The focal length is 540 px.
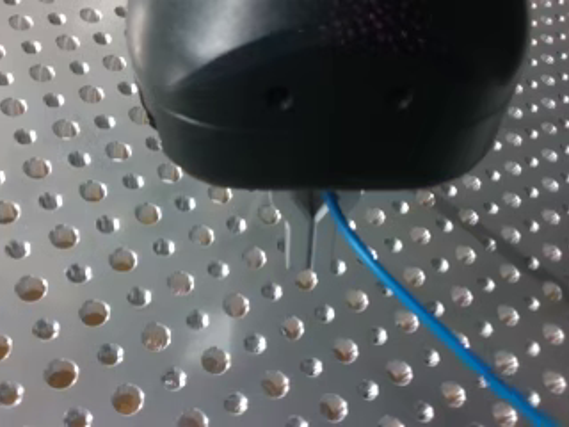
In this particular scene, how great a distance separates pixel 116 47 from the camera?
22.5cm

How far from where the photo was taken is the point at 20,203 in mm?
176

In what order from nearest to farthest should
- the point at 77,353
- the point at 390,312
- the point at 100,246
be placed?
the point at 77,353 < the point at 100,246 < the point at 390,312

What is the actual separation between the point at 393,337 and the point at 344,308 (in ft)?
0.066

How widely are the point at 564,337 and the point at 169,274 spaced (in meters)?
0.155

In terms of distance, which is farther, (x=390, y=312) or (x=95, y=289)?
(x=390, y=312)

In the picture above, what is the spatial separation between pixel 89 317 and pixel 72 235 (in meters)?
0.030

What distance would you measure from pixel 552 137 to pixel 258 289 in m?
0.185

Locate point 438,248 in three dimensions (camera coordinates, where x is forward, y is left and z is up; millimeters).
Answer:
(220, -62, -14)

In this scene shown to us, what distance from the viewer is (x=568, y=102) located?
0.302 metres

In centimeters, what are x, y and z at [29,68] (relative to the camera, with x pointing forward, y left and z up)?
(20.6, 9.7, 5.5)

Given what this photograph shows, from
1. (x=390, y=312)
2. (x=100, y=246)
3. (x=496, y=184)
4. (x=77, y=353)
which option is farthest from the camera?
(x=496, y=184)

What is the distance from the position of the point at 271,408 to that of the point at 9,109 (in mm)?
140

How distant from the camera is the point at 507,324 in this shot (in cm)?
20.9

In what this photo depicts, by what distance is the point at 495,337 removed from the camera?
205 millimetres

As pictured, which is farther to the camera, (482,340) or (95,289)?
(482,340)

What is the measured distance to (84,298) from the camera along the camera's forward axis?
6.52 inches

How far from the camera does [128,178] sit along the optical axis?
0.638 ft

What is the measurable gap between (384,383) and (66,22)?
0.189 meters

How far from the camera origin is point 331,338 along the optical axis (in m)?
0.184

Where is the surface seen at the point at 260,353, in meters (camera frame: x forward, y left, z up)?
(0.173, 0.008, -0.045)

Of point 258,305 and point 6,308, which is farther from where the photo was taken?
point 258,305

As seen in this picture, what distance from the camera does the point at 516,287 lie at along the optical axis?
0.221m
